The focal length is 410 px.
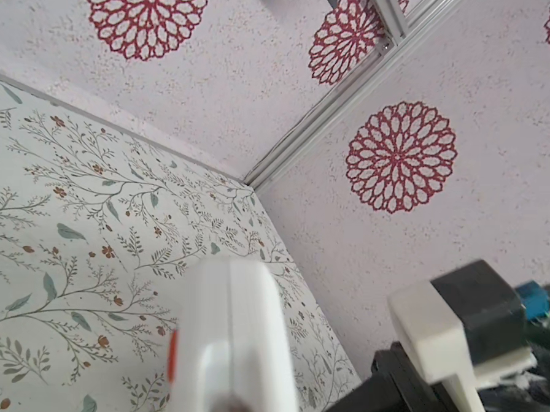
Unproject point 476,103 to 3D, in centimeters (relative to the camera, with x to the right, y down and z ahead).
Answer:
(35.3, -16.6, 80.8)

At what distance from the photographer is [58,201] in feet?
1.39

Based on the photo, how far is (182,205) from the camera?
632mm

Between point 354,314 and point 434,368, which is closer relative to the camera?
point 434,368

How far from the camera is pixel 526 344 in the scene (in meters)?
0.18

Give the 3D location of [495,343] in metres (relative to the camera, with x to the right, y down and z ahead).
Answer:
(0.091, 0.055, 0.178)

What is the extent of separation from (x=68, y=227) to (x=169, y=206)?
0.20 metres

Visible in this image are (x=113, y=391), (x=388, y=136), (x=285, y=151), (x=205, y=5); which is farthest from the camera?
(x=285, y=151)

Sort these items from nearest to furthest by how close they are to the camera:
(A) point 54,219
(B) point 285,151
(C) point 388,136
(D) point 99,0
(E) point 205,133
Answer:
(A) point 54,219
(D) point 99,0
(E) point 205,133
(C) point 388,136
(B) point 285,151

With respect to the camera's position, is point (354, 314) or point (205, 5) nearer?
point (205, 5)

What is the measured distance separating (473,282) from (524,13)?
29.93 inches

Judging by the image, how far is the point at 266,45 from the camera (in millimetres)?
740

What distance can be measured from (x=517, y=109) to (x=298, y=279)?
0.47 metres

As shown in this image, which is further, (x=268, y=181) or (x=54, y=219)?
(x=268, y=181)

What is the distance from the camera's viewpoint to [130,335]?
0.38 m

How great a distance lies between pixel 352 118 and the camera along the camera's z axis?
3.031ft

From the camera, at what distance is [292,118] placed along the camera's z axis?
922mm

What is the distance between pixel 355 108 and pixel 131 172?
52.9cm

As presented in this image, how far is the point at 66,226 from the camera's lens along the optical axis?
409 mm

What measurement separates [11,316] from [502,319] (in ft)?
1.07

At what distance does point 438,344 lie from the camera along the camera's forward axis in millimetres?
173

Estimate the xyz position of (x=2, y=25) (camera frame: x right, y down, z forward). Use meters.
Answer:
(-0.332, -0.204, 0.491)

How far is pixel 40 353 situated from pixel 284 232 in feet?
2.19
